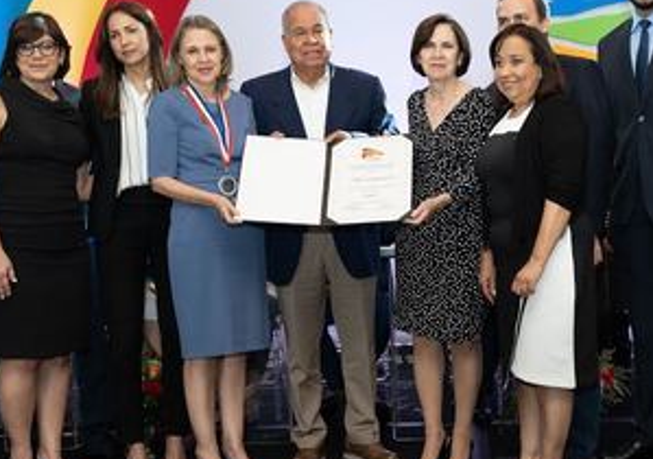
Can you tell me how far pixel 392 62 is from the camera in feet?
21.1

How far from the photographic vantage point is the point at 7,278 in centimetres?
366

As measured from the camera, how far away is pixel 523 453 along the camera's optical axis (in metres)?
3.54

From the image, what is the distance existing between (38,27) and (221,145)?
27.2 inches

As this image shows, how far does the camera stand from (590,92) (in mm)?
3599

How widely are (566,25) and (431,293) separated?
3.16 meters

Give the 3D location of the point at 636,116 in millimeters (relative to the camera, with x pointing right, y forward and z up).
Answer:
(1019, 3600, 372)

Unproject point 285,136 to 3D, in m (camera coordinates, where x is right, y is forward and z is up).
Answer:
(-0.14, 3.84, 0.31)

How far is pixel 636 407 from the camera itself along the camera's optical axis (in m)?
3.88

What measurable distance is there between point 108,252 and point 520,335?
1.39m

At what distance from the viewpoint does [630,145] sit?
3617 mm

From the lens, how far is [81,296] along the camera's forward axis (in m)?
3.78

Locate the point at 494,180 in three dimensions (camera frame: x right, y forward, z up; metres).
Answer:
(0.52, 3.41, 0.15)

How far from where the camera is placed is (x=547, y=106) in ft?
10.7

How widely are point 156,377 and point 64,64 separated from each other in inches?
62.2

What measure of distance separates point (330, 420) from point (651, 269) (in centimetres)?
186

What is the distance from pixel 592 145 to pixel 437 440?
45.7 inches

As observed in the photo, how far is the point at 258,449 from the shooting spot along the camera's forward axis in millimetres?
4513
